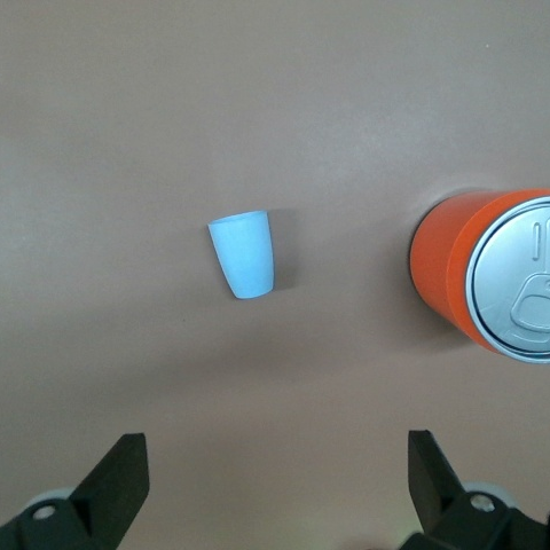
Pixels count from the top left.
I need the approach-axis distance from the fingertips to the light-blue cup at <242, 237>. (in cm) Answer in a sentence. The approach-axis offset between the TCP and the light-blue cup at <242, 237> is 40.4cm.
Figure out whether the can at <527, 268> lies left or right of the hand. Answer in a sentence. With respect to the fingers, the can at <527, 268> is located on the right.
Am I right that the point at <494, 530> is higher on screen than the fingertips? No.
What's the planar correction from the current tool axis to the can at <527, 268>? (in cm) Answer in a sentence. To center the can at <527, 268> on the tool axis, the gripper moves 23.2cm to the right and 3.6cm up.
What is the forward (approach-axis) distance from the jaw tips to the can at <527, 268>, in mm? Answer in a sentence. Projected onto the approach axis, the distance from the fingertips to the can at <527, 268> comes to 278mm.
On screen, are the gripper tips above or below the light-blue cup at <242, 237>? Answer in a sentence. In the 2D image, the gripper tips are below the light-blue cup at <242, 237>.
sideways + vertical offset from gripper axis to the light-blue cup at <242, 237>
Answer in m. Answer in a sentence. In the gripper's own frame, pointing the fingers straight at the light-blue cup at <242, 237> calls for a shift of 0.067m to the left and 0.062m up.
